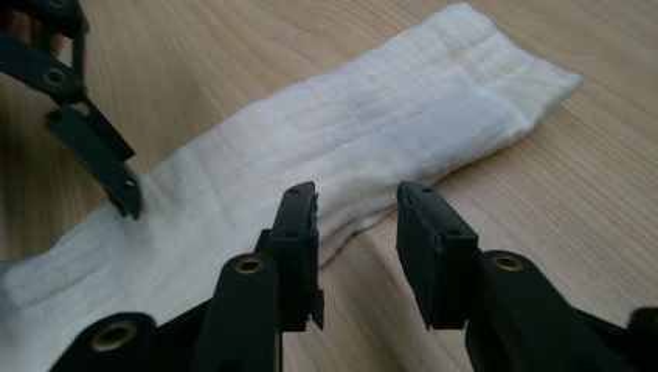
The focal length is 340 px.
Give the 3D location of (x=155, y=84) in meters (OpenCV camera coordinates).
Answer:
(-0.095, -0.056, 0.184)

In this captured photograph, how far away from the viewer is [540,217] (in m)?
0.125

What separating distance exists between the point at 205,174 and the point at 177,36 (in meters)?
0.131

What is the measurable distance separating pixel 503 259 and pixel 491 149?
0.078 m

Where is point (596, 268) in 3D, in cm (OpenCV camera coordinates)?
(9.2, 2.8, 11.4)

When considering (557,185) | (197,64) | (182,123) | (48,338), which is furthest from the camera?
(197,64)

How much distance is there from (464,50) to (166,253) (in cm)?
14.4

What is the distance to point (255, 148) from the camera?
12.1cm

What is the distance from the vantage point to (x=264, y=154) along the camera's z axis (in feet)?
0.387

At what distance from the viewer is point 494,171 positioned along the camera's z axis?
0.448 ft

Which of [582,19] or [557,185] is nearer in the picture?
[557,185]

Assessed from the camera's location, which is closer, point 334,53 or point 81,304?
point 81,304

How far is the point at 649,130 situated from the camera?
0.138 meters

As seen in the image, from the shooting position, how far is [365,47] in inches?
7.09

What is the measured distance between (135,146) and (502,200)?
16.6 centimetres

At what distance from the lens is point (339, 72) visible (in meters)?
0.149

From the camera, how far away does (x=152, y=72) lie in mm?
189

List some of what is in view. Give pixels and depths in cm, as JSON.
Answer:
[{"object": "cloth", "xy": [373, 123], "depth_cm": 12.2}]
